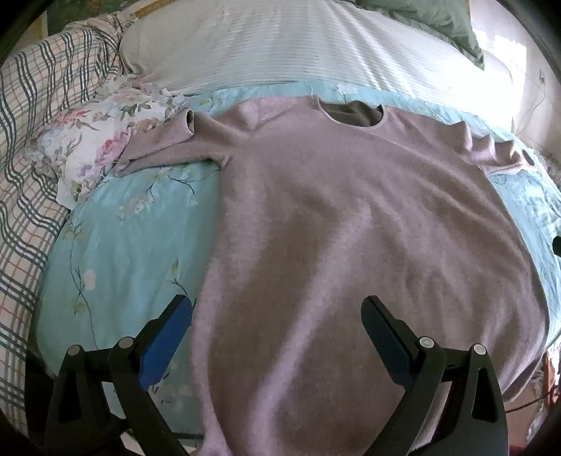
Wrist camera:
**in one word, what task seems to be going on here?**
folding

**Which one is more in the foreground, the surface at <387, 296> or the surface at <381, 76>?**
the surface at <387, 296>

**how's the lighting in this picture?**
bright and fairly even

**Verify: the sleeve at <165, 140> has smaller depth from the camera than the bed at <116, 246>.**
no

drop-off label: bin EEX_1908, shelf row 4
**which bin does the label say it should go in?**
bin EEX_1908

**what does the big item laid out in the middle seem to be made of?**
it seems to be made of a soft, thin knit fabric.

**I'd like the distance from the camera to the flat-spread pink sweater at <333, 228>. Give it in centimeters.**
about 22.6cm

**Of the two, the surface at <160, 123> and the surface at <261, 387>, which one is farther back?**
the surface at <160, 123>

